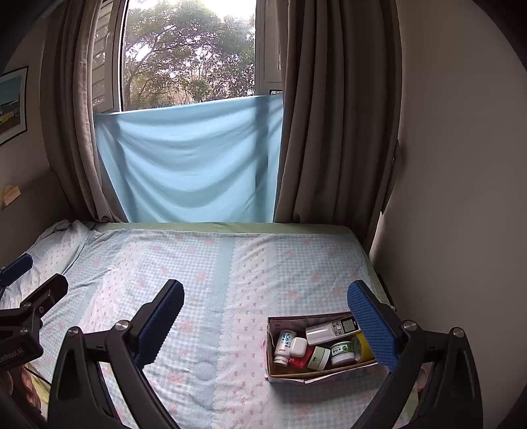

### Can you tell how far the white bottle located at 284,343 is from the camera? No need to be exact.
49 cm

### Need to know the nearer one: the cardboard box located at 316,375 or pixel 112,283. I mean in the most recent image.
the cardboard box located at 316,375

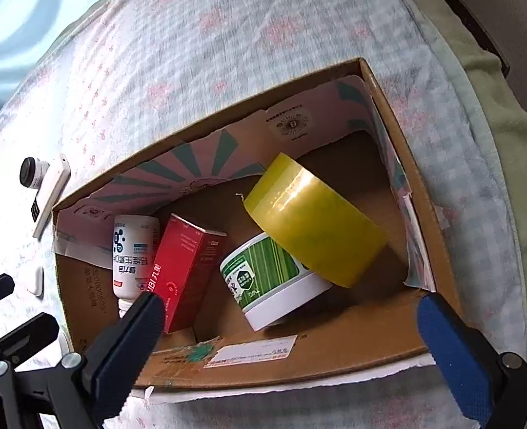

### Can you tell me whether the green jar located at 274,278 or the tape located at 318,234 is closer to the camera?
the tape

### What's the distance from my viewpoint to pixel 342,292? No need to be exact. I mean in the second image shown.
23 cm

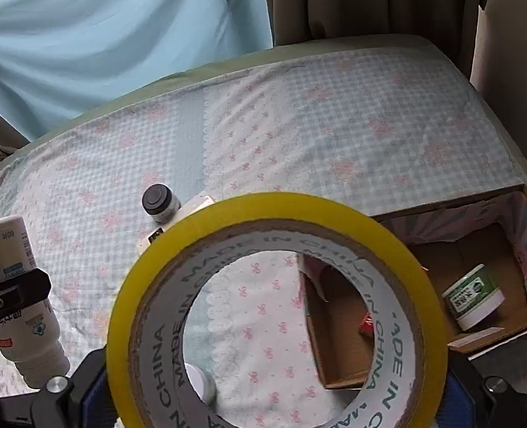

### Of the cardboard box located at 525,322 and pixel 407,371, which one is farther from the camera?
the cardboard box located at 525,322

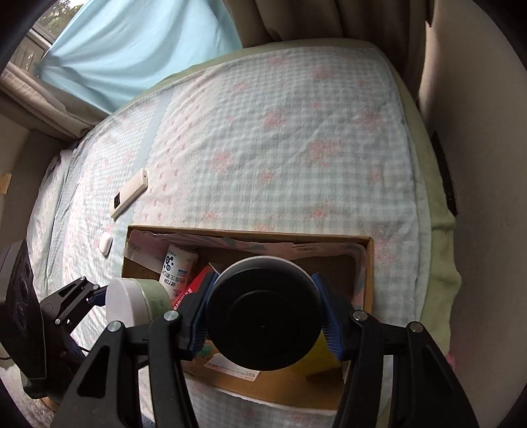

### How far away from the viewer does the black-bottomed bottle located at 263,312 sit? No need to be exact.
7 cm

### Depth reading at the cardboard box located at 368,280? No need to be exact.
14 cm

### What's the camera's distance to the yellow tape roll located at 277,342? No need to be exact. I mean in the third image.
39 cm

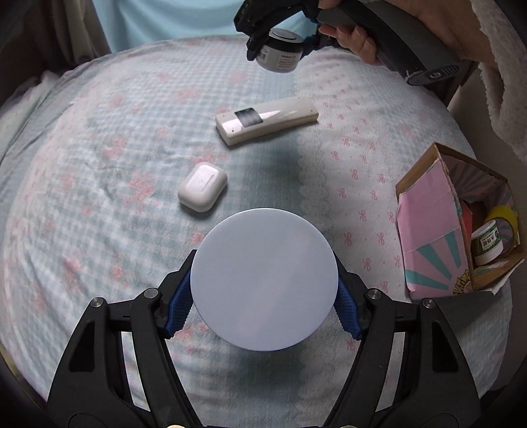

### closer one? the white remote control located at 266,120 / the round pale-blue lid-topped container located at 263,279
the round pale-blue lid-topped container

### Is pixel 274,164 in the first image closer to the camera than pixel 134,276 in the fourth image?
no

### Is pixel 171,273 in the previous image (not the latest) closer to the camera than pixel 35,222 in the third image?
yes

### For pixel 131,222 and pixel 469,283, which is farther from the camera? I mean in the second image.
pixel 131,222

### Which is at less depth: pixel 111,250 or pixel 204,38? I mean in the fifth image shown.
pixel 111,250

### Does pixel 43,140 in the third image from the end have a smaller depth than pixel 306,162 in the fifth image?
no

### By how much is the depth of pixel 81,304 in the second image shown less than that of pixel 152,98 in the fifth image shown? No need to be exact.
5 cm

